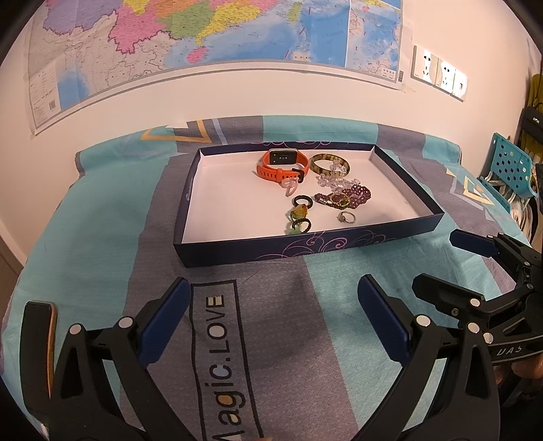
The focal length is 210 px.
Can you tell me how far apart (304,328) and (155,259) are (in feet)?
0.488

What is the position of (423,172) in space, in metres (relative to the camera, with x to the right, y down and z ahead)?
(0.297, -0.093, 0.331)

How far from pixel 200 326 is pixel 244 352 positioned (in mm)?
38

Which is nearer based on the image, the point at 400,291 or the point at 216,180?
the point at 400,291

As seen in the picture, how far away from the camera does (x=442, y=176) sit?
33.1cm

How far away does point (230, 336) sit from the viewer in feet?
0.438

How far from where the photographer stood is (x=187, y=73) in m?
0.285

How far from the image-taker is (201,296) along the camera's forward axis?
0.155m

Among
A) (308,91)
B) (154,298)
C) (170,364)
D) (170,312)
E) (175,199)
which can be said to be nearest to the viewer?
(170,312)

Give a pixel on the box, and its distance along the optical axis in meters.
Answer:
(238, 249), 0.168 meters

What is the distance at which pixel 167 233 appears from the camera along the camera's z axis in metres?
0.201

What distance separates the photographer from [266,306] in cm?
15.3

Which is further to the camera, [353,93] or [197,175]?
[353,93]

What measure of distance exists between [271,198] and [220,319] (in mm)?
149

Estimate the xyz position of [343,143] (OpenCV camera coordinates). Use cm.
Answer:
(11.6, -12.6, 31.8)

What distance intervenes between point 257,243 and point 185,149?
0.979 feet

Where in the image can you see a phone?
(39, 339)

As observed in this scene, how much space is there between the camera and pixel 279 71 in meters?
0.313

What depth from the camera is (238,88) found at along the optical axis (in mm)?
324
